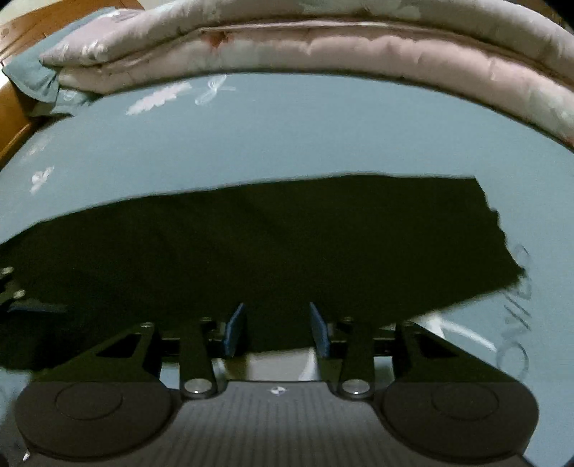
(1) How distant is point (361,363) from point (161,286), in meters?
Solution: It comes to 0.167 meters.
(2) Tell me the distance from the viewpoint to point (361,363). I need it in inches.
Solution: It's 2.7 inches away.
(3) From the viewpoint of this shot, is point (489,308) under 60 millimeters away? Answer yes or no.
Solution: no
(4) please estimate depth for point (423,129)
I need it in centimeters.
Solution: 25.9 centimeters.
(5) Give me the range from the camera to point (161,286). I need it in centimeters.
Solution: Approximately 18.9 centimeters.
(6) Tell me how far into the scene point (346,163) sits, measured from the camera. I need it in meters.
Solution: That's 0.238 meters.
